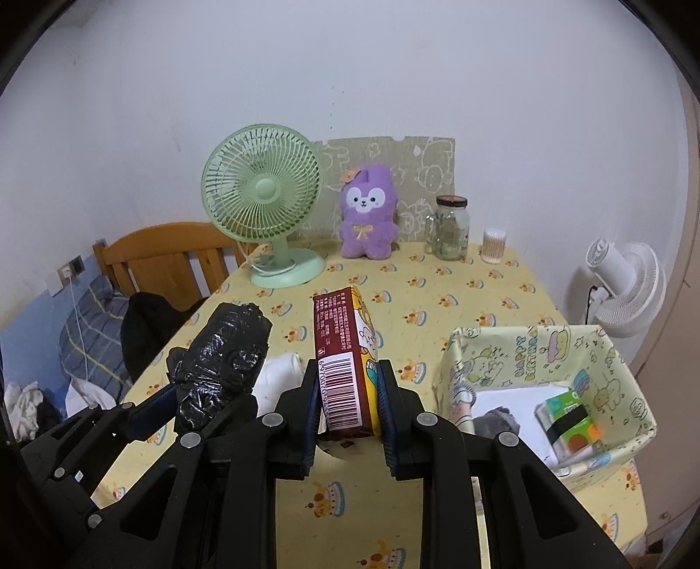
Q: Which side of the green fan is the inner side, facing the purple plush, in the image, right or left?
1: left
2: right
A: 2: right
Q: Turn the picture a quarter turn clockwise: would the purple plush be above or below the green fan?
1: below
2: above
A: 1: below
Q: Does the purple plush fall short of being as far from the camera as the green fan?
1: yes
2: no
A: 2: no
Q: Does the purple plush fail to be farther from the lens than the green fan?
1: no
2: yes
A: 1: no
